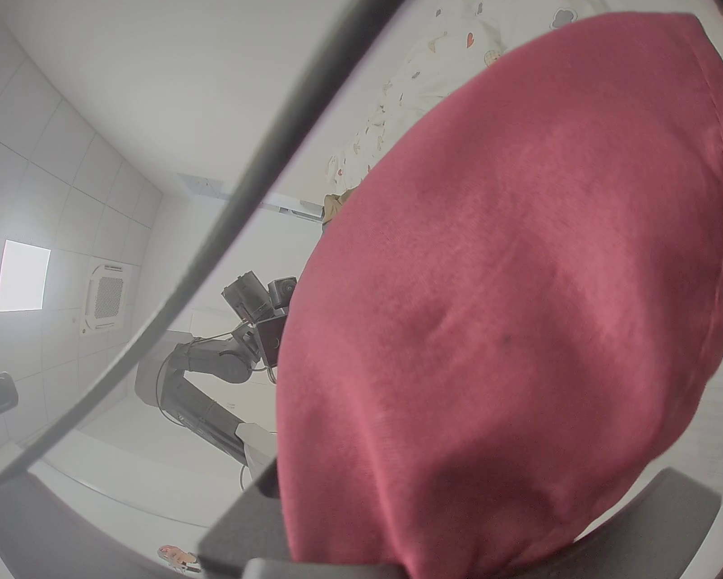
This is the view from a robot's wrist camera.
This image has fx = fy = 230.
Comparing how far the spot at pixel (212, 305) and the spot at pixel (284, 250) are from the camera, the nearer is the spot at pixel (212, 305).
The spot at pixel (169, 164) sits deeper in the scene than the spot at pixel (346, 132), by 0.57 m.
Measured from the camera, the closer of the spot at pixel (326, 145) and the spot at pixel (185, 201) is the spot at pixel (326, 145).
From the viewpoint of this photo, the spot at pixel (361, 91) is 0.97 m away.
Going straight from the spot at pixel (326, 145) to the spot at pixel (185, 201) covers 2.94 m.
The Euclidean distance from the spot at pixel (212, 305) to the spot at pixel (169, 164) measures 1.99 m.
